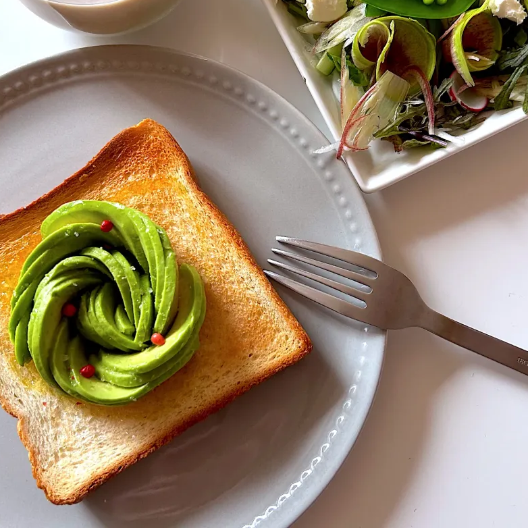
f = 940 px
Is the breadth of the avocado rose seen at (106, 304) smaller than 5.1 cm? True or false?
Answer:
false
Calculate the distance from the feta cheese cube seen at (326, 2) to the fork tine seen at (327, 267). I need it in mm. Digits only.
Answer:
121
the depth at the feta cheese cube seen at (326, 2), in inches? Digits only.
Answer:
17
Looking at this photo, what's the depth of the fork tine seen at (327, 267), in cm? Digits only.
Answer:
43
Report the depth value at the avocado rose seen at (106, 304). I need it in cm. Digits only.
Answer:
40
